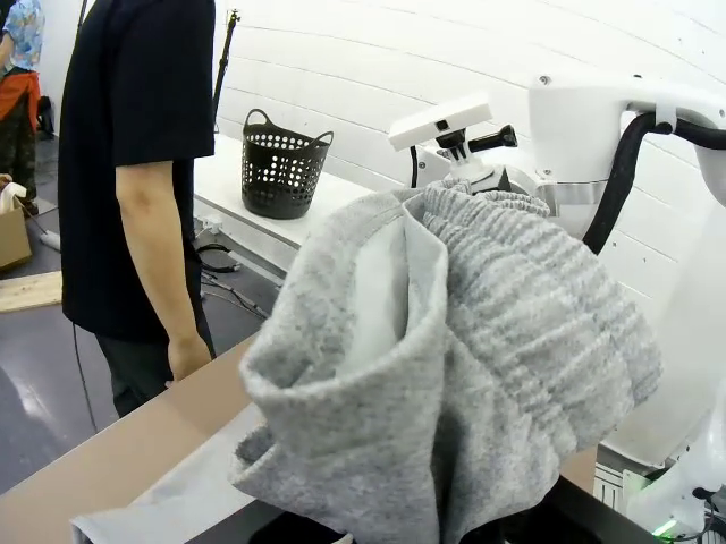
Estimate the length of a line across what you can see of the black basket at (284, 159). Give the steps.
Actual size ≈ 19.7 cm
Opposite edges: (242, 157), (316, 180)
Apparent size = sqrt((316 - 242)^2 + (180 - 157)^2) = 77 px
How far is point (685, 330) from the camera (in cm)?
144.9
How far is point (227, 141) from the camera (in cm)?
156.8
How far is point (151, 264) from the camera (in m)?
0.477
